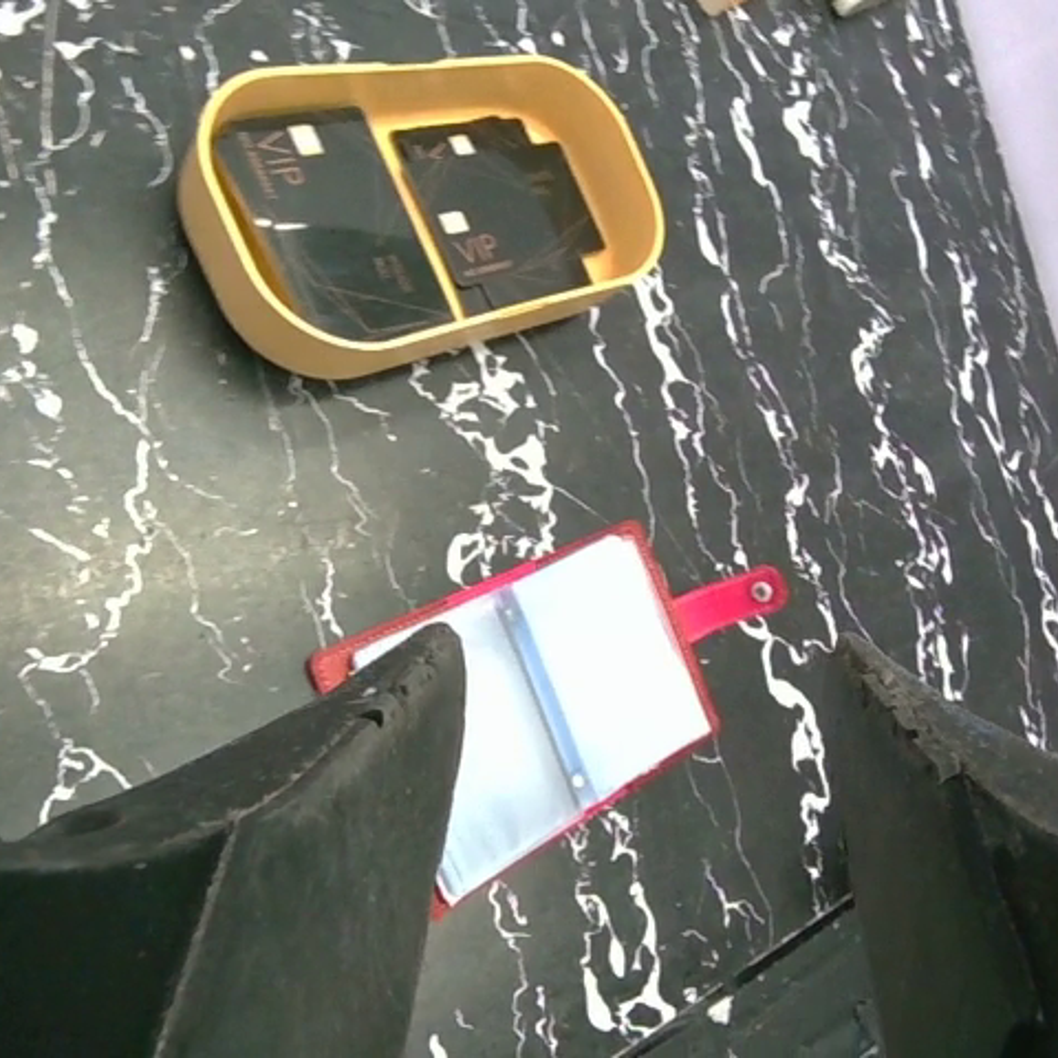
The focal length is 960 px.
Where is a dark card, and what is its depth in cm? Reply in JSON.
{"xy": [331, 230], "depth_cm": 34.3}
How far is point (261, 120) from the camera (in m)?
0.33
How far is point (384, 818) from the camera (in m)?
0.11
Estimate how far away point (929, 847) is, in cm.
9.4
